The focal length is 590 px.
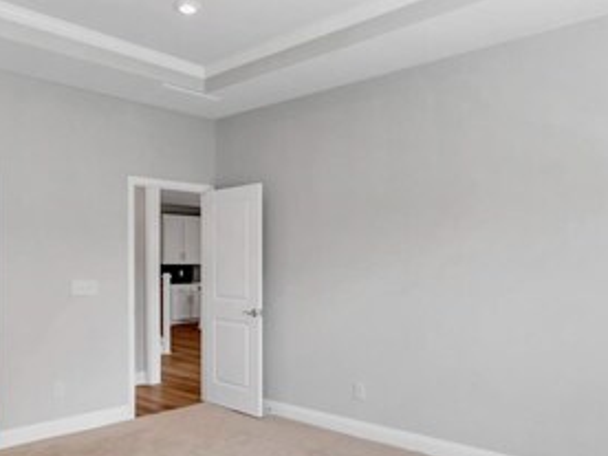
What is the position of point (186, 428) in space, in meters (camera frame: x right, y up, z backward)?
(-0.94, -1.61, -4.54)

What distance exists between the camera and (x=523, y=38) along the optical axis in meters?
3.74

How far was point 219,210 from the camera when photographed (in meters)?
5.44

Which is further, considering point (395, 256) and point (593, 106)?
point (395, 256)

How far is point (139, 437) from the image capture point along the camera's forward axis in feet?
14.1

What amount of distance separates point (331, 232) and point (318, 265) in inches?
11.9

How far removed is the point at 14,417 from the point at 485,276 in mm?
3462

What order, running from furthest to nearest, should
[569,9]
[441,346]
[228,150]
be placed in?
[228,150] → [441,346] → [569,9]

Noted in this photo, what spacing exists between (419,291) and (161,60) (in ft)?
8.39

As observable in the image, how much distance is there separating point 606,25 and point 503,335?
188 cm

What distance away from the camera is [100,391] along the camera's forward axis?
4.64 meters

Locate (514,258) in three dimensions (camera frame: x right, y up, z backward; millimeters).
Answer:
(1316, -209, -3693)

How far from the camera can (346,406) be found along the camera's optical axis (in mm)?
4525

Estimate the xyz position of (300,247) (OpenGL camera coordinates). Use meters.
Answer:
(-0.03, -0.19, -4.97)

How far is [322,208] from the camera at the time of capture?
482 centimetres

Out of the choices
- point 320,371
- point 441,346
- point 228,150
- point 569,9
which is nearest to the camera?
point 569,9

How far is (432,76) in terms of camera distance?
4170 mm

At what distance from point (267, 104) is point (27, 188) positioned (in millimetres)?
2084

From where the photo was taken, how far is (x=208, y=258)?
5.49 meters

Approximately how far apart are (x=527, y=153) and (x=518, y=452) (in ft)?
6.12

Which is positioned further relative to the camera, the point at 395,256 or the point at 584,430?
the point at 395,256

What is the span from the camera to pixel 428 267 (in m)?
4.11

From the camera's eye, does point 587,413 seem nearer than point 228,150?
Yes
